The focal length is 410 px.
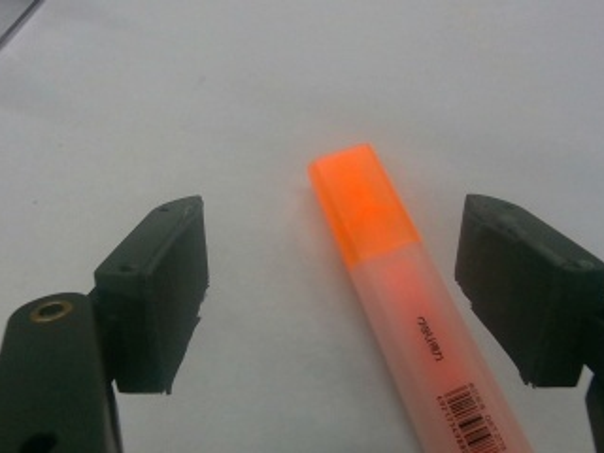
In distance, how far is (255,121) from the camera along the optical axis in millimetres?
167

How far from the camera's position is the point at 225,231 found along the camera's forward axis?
0.480 feet

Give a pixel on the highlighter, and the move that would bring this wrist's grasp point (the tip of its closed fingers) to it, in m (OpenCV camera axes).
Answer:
[385, 255], offset (0.016, 0.002, 0.011)

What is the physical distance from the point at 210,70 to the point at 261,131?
0.137 ft

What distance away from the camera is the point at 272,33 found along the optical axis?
0.189m

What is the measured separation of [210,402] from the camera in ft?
0.399

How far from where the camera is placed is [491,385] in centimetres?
10.8

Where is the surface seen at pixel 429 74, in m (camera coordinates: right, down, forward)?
(0.054, -0.065, 0.174)

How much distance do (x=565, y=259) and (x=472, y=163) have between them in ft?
0.299

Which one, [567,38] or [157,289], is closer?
[157,289]

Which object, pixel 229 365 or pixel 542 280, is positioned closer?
pixel 542 280

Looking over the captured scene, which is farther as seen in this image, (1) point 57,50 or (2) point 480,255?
(1) point 57,50

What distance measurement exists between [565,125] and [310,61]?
0.107m

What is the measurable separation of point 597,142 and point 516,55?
5.1 cm

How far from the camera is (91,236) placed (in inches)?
5.81

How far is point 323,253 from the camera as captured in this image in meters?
0.141

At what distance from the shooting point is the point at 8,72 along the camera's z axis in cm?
18.6

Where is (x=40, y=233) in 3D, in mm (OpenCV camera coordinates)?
(-95, 2, 149)
